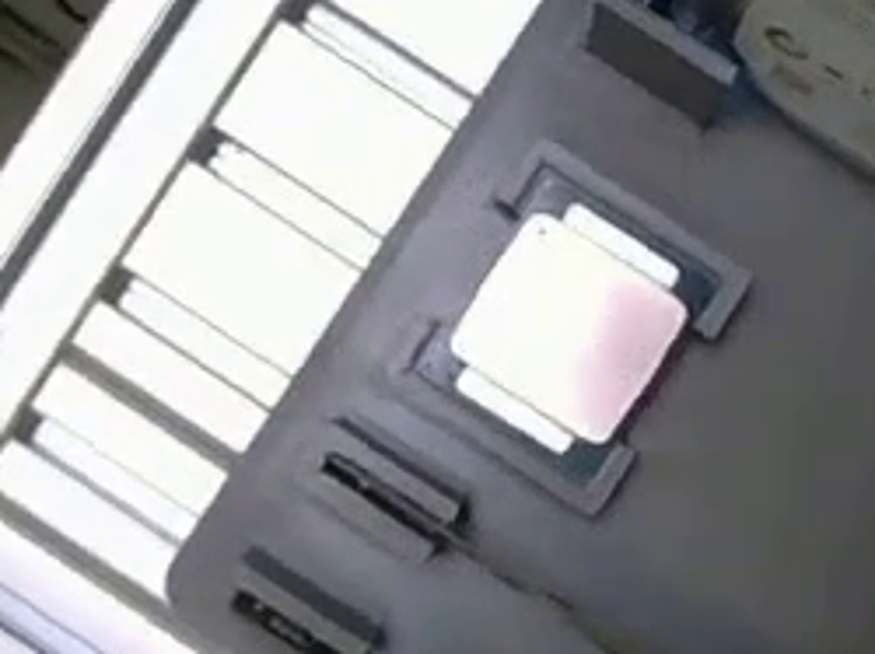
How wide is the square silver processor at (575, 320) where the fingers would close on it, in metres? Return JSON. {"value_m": 0.043}
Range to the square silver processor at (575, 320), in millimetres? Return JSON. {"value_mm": 302}
